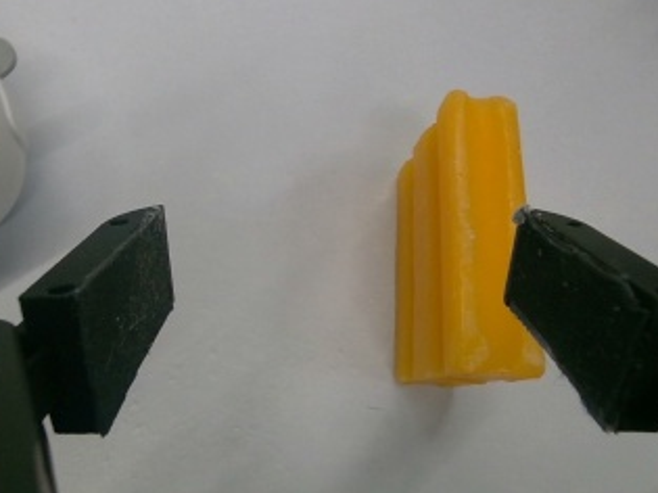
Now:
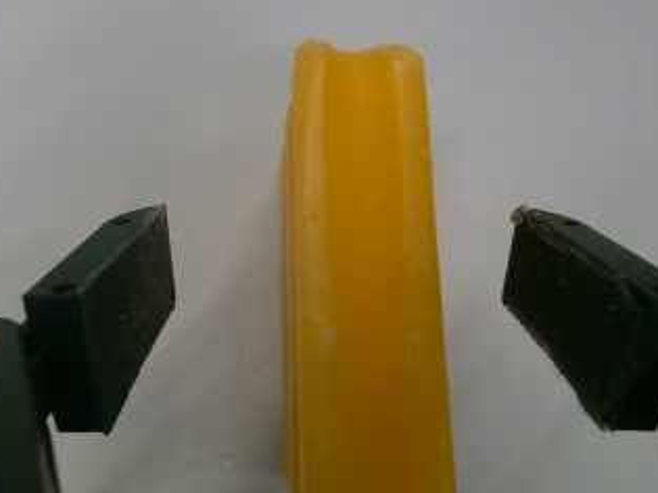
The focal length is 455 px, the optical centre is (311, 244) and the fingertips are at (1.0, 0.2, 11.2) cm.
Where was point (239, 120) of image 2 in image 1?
[370, 152]
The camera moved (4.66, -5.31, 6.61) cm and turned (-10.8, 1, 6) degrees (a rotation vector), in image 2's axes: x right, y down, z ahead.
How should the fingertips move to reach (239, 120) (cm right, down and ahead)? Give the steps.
Match in image 1: (370, 152)
Lens distortion: small
Without the rotation = (370, 152) rotated by (10.8, -1, -6) degrees = (350, 53)
Disparity in x = 350 - 239 = 111 px
Pixels from centre = 350 - 311 = 39 px
Depth = (focal length * move right - pixels from centre * move ahead) / disparity = (455 * 4.66 - 39 * 6.61) / 111 = (2120.3 - 257.79) / 111 = 1862.51 / 111 = 16.8 cm
Right of the camera = (x - centre x) * depth / focal length = (239 - 311) * 16.8 / 455 = -2.7 cm
Down from the camera = (y - centre y) * depth / focal length = (120 - 244) * 16.8 / 455 = -4.6 cm
From the fingertips = (right, down, depth) - fingertips = (-2.7, -4.6, 16.8) - (1.0, 0.2, 11.2) = (-3.7, -4.8, 5.6) cm
Is that point where the fingertips would close? no
